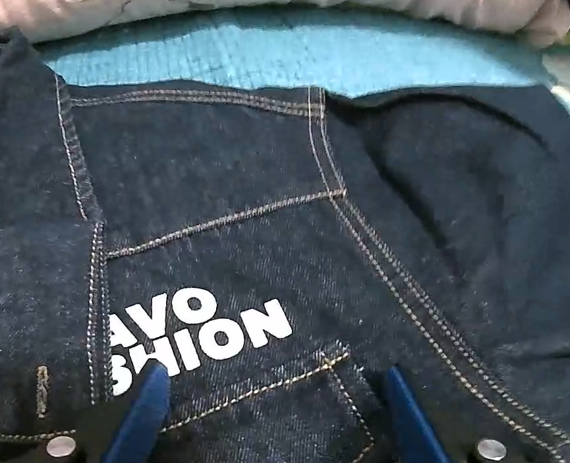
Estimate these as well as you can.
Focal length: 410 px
Q: What's the spatial distance between the spot at pixel 453,306 and the spot at pixel 101,238? (in centimeters) Format: JSON
A: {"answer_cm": 14.3}
Q: What distance separates the spot at pixel 215,115 from the camera? (in centimeters) Format: JSON
A: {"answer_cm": 19.2}
Q: Looking from the camera, how much further away is the spot at pixel 453,306 than the spot at pixel 34,462? (in centimeters) Format: JSON
A: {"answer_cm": 8.8}
